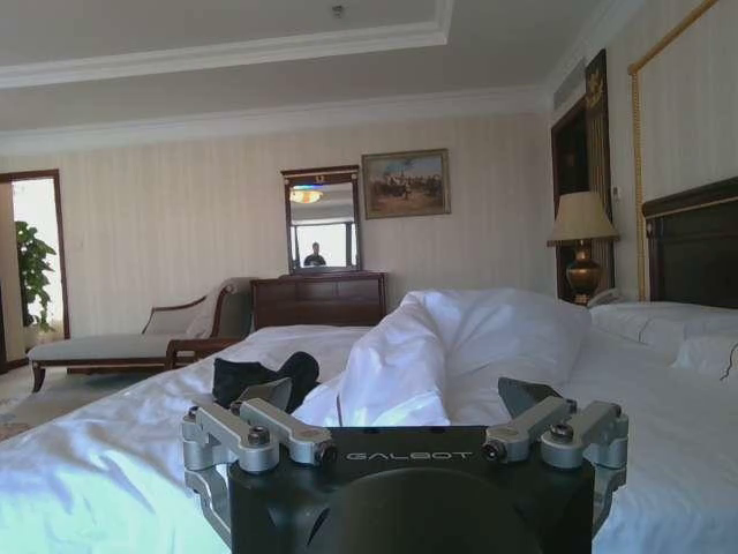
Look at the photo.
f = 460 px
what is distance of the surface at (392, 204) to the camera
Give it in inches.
It's 167 inches away.
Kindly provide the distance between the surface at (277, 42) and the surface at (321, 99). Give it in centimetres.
About 92 centimetres apart.
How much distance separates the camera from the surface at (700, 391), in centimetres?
The camera is 107 centimetres from the surface at (700, 391).
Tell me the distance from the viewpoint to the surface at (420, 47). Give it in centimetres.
Estimated at 328 centimetres.
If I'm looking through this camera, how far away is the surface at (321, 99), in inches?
Estimated at 164 inches.
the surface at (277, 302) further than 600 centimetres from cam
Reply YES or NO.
NO
